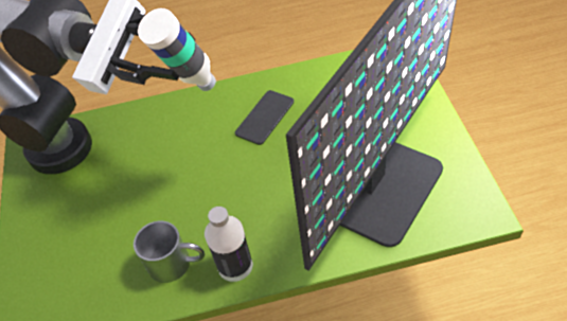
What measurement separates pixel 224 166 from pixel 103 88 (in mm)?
317

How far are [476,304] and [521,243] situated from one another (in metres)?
0.255

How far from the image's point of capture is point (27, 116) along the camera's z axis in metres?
1.079

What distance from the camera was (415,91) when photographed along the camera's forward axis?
3.348 ft

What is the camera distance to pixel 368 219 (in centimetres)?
103.9

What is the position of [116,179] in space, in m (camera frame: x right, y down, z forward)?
(-0.336, 0.039, 1.167)

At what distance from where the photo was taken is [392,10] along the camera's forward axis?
0.767 m

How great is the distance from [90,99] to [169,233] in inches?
56.46

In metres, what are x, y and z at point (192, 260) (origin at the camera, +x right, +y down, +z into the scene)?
(-0.159, 0.174, 1.007)

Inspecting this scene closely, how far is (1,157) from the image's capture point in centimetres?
214.3

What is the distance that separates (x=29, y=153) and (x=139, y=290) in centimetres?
40.3

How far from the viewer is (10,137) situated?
3.731 feet

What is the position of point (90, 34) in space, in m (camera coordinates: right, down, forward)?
(-0.304, -0.198, 0.928)

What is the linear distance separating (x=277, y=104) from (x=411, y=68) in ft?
1.225

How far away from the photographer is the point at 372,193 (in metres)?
1.074

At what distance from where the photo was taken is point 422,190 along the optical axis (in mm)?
1067

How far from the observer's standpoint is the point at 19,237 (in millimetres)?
1100
